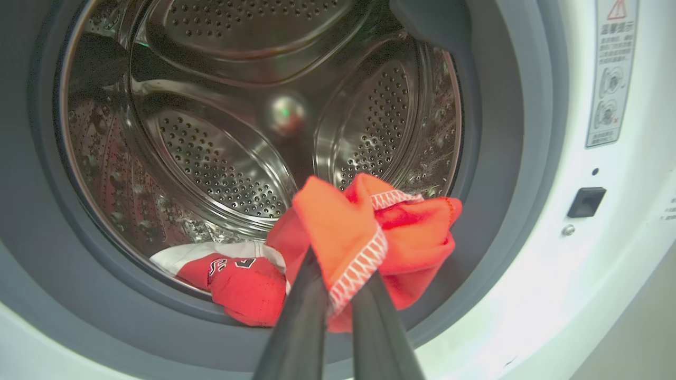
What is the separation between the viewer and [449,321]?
203mm

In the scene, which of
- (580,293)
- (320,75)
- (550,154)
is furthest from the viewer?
(320,75)

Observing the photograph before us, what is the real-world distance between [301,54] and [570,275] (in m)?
0.443

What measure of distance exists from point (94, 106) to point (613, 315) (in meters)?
0.625

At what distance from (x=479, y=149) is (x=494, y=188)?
29 mm

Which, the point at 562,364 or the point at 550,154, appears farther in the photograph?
the point at 562,364

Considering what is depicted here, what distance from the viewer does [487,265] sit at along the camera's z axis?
18.0 cm

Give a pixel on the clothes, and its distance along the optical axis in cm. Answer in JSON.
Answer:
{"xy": [237, 279], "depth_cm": 23.7}

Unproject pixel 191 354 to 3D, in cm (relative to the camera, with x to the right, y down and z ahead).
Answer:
(-11.2, 11.6, 19.3)

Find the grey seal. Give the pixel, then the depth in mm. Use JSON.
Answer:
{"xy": [502, 159], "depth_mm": 159}

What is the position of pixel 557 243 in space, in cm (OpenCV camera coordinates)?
(16.1, 3.0, 18.4)

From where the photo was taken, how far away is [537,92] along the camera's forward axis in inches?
5.00

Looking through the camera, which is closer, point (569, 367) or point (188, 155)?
point (569, 367)

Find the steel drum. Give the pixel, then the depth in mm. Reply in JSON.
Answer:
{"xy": [226, 132], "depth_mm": 456}

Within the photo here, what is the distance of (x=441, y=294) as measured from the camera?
20.3 centimetres

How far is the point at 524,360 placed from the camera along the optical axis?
0.727ft

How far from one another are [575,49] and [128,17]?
49.7 cm

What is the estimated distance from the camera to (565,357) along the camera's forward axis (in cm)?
24.2

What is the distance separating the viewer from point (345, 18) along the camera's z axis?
1.284 ft

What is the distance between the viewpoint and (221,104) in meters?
0.431

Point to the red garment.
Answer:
[370, 231]
